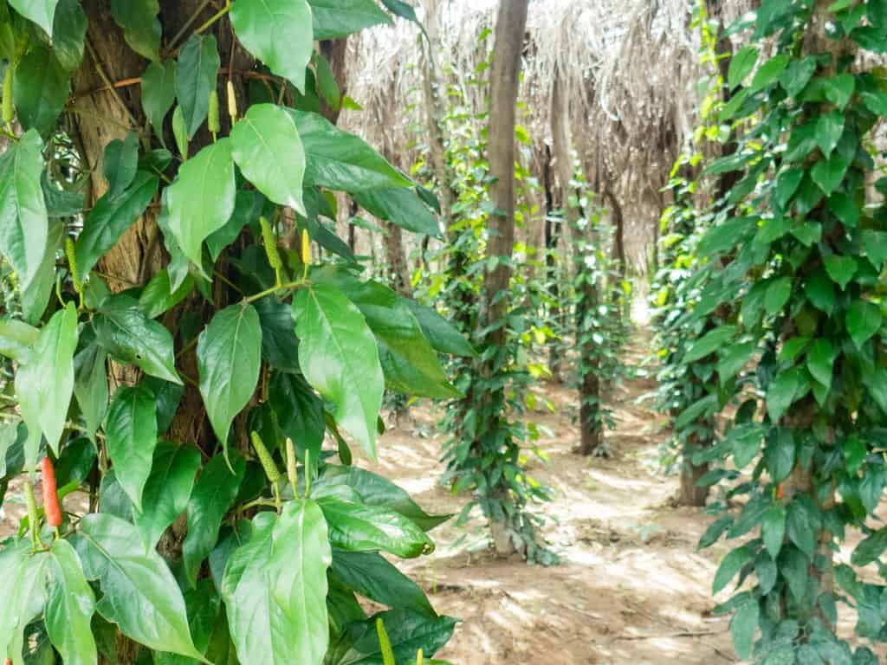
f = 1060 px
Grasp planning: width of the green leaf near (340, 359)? Side to side, the width of the green leaf near (340, 359) is about 4.7cm.
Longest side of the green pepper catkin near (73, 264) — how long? The estimated length of the green pepper catkin near (73, 264) is 4.1cm.
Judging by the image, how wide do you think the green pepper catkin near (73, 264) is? The real-world width of the green pepper catkin near (73, 264) is close to 0.6cm.
